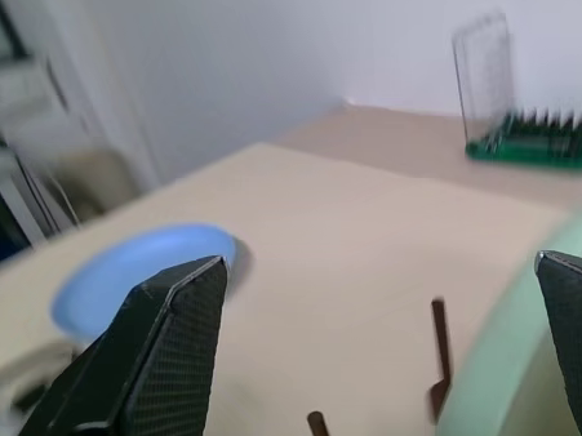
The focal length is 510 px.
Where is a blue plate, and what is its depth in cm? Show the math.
Pixel: (87, 303)
Edges: (53, 320), (223, 229)
Size in the image = √((223 - 53)² + (320 - 229)²) = 193 px
Actual size ≈ 19.7 cm
Distance = focal length × actual size / size in the image = 510 × 19.7 / 193 = 52.1 cm
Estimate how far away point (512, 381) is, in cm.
11.4
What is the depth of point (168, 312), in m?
0.072
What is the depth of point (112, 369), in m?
0.062
